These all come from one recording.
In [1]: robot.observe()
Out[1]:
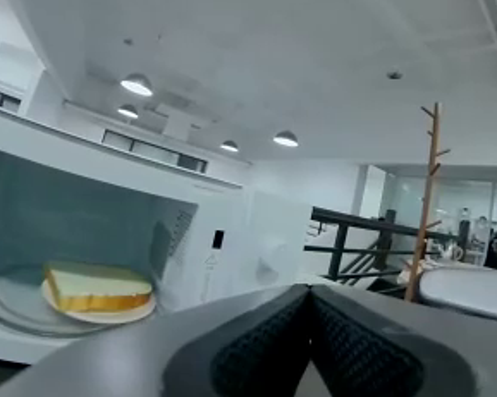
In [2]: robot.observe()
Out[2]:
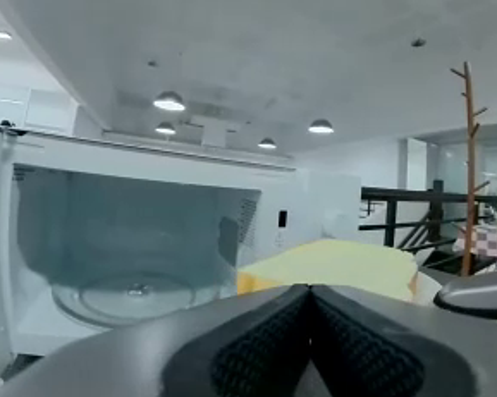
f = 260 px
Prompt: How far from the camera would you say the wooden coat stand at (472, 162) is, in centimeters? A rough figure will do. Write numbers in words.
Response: ninety-six centimetres

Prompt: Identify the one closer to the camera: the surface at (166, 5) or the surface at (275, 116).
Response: the surface at (166, 5)

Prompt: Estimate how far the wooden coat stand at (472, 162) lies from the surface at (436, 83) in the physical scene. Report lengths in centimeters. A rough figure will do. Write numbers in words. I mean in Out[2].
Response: three hundred sixty-eight centimetres

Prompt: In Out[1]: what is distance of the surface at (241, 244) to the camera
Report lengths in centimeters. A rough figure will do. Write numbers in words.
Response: thirty centimetres

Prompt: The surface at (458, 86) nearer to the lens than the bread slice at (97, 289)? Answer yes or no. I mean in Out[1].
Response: no

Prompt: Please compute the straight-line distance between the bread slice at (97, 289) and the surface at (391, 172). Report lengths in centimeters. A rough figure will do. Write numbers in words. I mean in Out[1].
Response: five hundred twenty-seven centimetres

